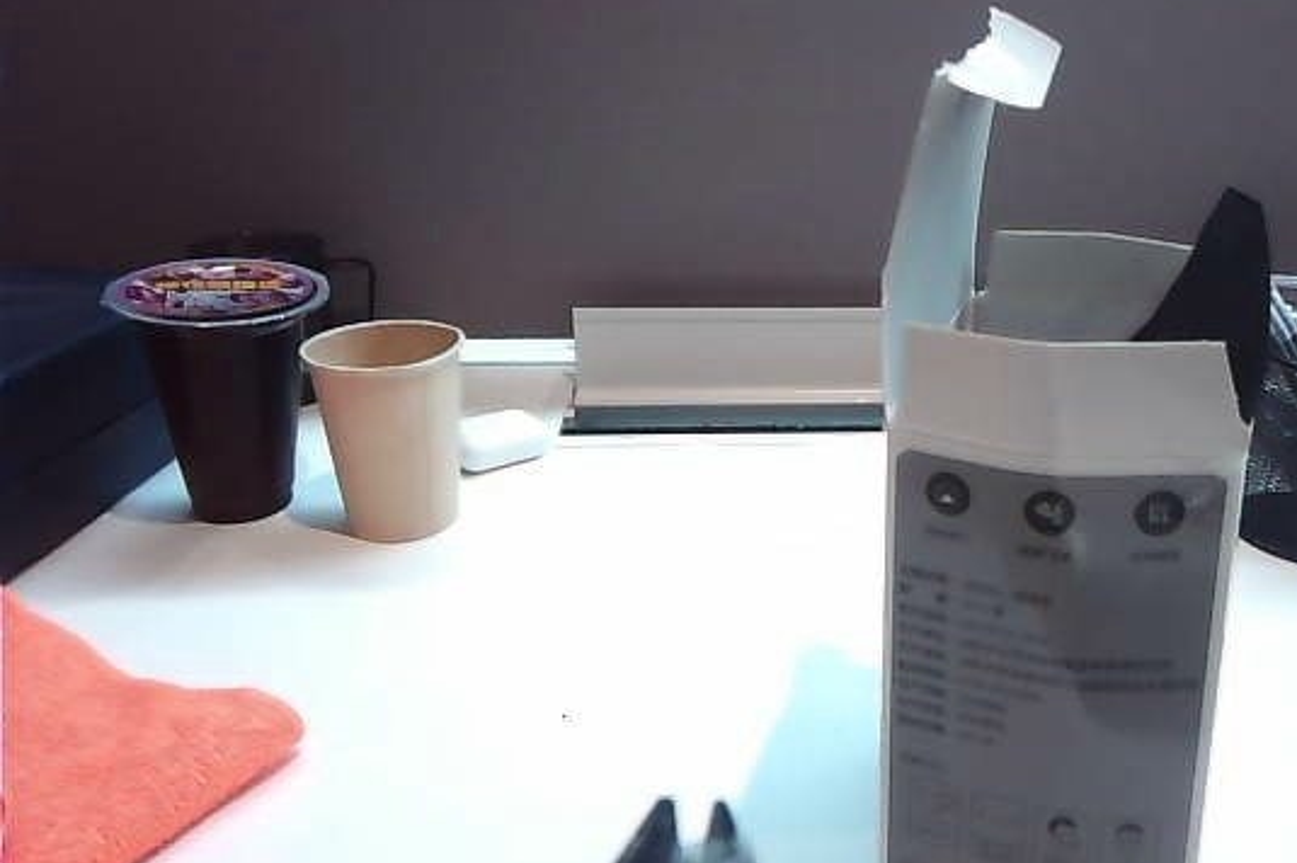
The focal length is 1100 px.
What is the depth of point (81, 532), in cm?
54.4
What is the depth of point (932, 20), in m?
0.716
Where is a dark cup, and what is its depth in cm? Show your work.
Position in the image: (221, 386)
Endpoints: (215, 258), (215, 522)
Apparent size = 522 - 258 = 264 px
Actual size ~ 13.3 cm
Depth = focal length * actual size / apparent size = 1100 * 13.3 / 264 = 55.4 cm
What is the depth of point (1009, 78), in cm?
22.9
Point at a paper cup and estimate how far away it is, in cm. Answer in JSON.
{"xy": [384, 430], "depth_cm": 51.4}
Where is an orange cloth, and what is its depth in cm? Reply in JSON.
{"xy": [110, 774], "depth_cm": 36.0}
